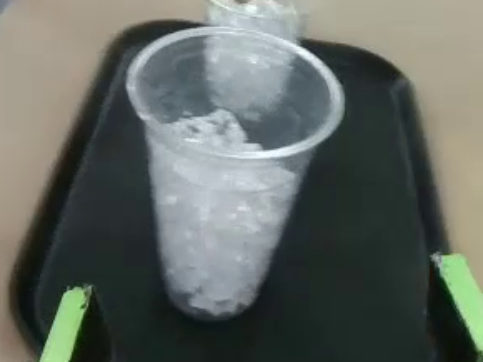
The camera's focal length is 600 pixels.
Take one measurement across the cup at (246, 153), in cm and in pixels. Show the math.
True size ≈ 12.6 cm
Edges: (223, 29), (268, 267)
Apparent size = √((268 − 223)² + (267 − 29)²) = 242 px
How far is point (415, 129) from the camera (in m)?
0.471
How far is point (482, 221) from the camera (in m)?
0.426
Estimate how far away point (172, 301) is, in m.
0.332
